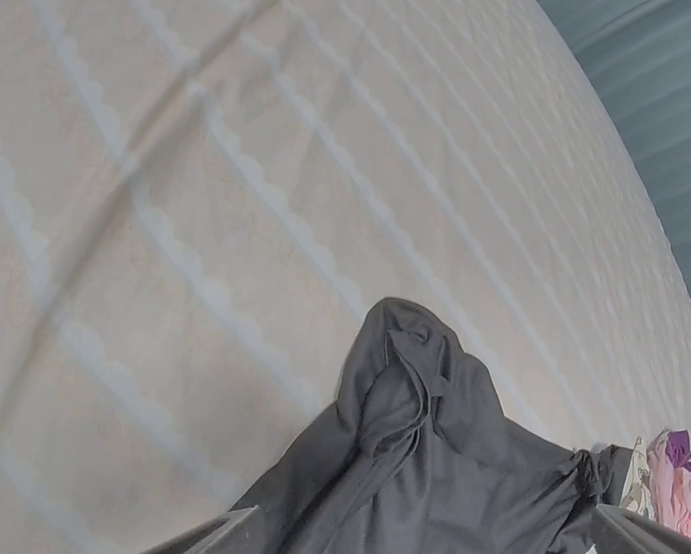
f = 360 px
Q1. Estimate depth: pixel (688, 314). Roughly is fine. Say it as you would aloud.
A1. eighty-four centimetres

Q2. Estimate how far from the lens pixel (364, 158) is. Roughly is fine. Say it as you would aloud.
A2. thirty-one centimetres

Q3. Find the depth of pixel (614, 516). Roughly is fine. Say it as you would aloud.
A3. six centimetres

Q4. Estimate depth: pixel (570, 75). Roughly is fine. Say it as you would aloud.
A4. seventy-seven centimetres

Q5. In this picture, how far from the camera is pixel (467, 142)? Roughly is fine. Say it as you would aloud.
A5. forty centimetres

